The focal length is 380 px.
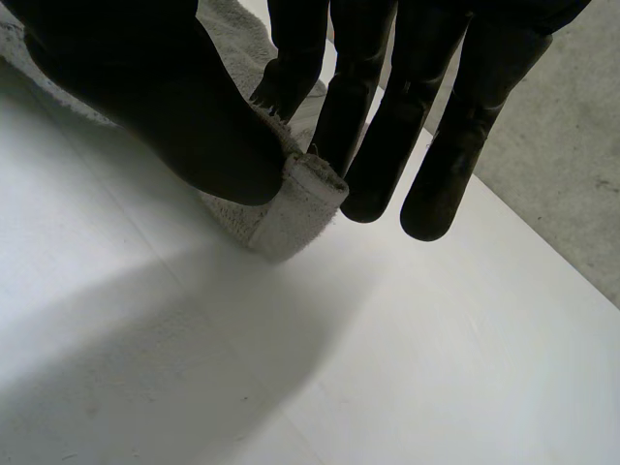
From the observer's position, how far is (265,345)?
0.18 meters

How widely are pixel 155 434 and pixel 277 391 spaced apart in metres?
0.06

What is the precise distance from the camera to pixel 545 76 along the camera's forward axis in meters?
0.52

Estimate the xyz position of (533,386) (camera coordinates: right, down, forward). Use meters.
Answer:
(0.171, 0.118, 0.285)

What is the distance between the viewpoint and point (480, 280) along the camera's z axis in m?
0.35

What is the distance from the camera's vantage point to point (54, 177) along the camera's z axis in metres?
0.18

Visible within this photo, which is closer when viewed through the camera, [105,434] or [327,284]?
[105,434]

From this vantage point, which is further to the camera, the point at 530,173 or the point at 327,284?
the point at 530,173

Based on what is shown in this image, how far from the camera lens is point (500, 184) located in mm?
590

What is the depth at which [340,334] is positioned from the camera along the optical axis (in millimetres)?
214

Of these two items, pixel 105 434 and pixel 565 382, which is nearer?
pixel 105 434

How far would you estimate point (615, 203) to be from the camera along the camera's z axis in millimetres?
518

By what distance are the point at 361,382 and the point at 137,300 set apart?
12.0 centimetres

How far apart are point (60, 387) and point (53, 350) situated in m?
0.01

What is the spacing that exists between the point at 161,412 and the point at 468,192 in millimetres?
484

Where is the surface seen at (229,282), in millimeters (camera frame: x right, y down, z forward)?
(-40, 27, 195)

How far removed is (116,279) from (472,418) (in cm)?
21.4

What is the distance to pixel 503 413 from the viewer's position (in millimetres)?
247

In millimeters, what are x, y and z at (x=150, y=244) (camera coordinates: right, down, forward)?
(-75, 7, 184)

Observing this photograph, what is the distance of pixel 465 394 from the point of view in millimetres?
239

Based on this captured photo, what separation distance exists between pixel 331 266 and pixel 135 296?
124 millimetres

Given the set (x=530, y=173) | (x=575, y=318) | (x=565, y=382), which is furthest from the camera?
(x=530, y=173)

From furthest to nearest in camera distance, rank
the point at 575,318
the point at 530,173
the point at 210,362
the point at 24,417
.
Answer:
the point at 530,173 → the point at 575,318 → the point at 210,362 → the point at 24,417
